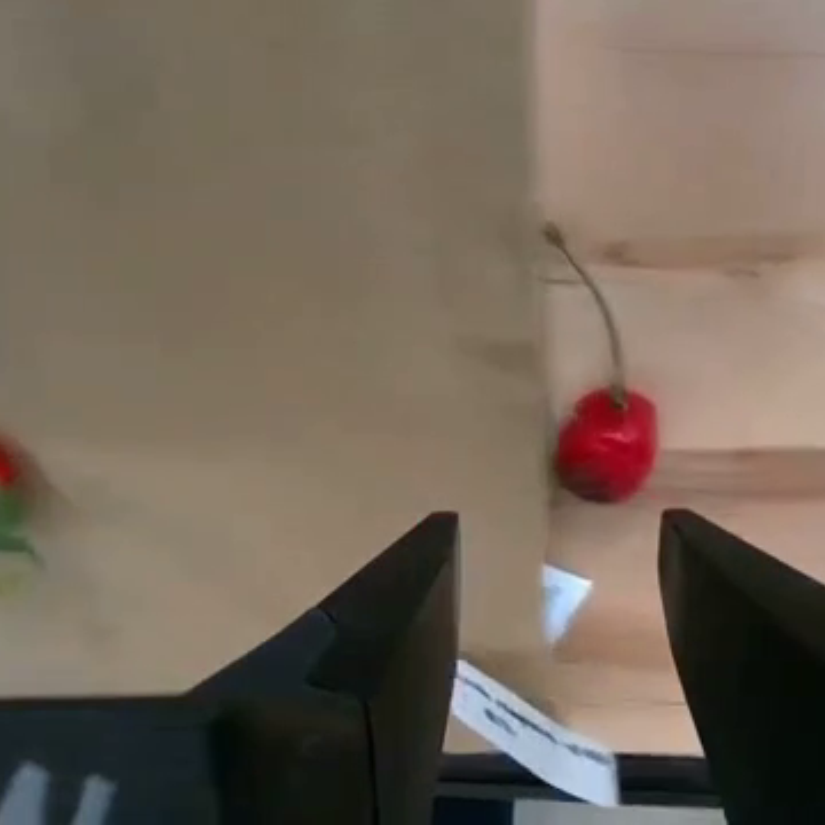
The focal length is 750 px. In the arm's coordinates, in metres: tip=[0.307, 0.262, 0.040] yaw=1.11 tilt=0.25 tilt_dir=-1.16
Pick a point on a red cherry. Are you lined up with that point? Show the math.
Red cherry: pixel (610, 431)
Where the gripper would land: (588, 414)
Offset right in the picture ~ 0.004 m
Offset up in the picture ~ -0.002 m
Picture right, in the arm's axes = (cos(yaw), sin(yaw)) = (cos(1.11), sin(1.11)) = (0.445, 0.896)
Picture up, in the arm's axes = (-sin(yaw), cos(yaw)) = (-0.896, 0.445)
Move = offset right * picture right + offset up * picture up = 0.004 * (0.445, 0.896) + (-0.002) * (-0.896, 0.445) = (0.004, 0.003) m
New position = tip + move = (0.307, 0.262) + (0.004, 0.003) = (0.311, 0.265) m
Length of the move = sqrt(0.004**2 + 0.003**2) = 0.005 m
Lined up (within 0.02 m)? 0.005 < 0.02, so yes
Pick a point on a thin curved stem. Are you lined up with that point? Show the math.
Thin curved stem: pixel (548, 230)
Where the gripper would land: (588, 414)
Offset right in the picture ~ -0.010 m
Offset up in the picture ~ 0.031 m
Picture right, in the arm's axes = (cos(yaw), sin(yaw)) = (cos(1.11), sin(1.11)) = (0.445, 0.896)
Picture up, in the arm's axes = (-sin(yaw), cos(yaw)) = (-0.896, 0.445)
Move = offset right * picture right + offset up * picture up = -0.010 * (0.445, 0.896) + 0.031 * (-0.896, 0.445) = (-0.032, 0.005) m
New position = tip + move = (0.307, 0.262) + (-0.032, 0.005) = (0.275, 0.267) m
Length of the move = sqrt((-0.032)**2 + 0.005**2) = 0.032 m
Lined up (within 0.02 m)? 0.032 >= 0.02, so no
